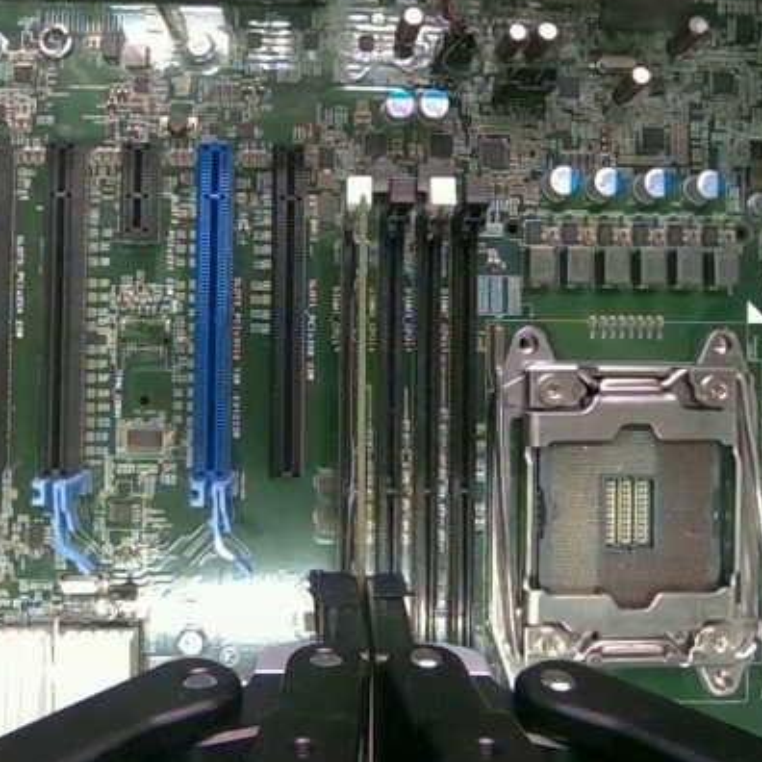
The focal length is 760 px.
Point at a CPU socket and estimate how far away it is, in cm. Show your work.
Position in the image: (630, 510)
Opposite edges: (634, 663), (640, 365)
Size in the image = √((640 − 634)² + (663 − 365)²) = 298 px
Physical size ≈ 8.3 cm
Distance = focal length × physical size ÷ size in the image = 760 × 8.3 ÷ 298 = 21.2 cm
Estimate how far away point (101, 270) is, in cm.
21.3
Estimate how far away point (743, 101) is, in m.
0.22
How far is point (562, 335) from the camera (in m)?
0.21
